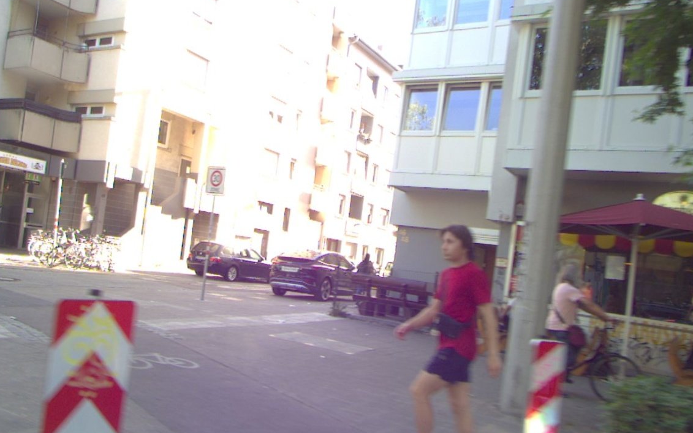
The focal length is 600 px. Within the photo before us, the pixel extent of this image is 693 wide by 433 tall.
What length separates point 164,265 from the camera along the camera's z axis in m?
25.7

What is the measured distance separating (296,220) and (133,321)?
25.5 metres

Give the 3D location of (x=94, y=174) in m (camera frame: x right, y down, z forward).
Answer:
(-9.76, -1.55, 22.68)

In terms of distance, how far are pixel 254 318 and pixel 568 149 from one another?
7337 millimetres

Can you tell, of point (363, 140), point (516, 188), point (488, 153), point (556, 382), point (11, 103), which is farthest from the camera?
point (363, 140)

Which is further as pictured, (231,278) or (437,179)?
(231,278)

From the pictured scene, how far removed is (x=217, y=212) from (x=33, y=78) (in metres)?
9.53

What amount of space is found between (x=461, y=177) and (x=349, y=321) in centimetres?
470

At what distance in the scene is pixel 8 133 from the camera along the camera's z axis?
71.7 ft

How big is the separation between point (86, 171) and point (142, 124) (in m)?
2.86

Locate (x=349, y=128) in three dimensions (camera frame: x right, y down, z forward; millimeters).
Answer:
(71, -5485, 39975)

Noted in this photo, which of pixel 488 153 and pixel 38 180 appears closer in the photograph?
pixel 488 153

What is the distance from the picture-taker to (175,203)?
85.8 feet

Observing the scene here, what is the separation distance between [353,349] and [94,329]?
4017 mm

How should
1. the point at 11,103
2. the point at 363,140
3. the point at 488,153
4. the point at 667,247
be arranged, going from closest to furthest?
the point at 667,247 < the point at 488,153 < the point at 11,103 < the point at 363,140

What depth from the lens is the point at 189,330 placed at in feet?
30.5

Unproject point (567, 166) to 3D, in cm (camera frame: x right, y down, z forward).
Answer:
(236, -52, 685)

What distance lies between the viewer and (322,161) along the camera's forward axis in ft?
120

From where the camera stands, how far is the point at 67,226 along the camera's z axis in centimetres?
2313

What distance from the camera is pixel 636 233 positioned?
33.6ft

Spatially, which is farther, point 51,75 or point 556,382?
point 51,75

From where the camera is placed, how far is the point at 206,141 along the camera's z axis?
1076 inches

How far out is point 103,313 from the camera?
32.8 ft
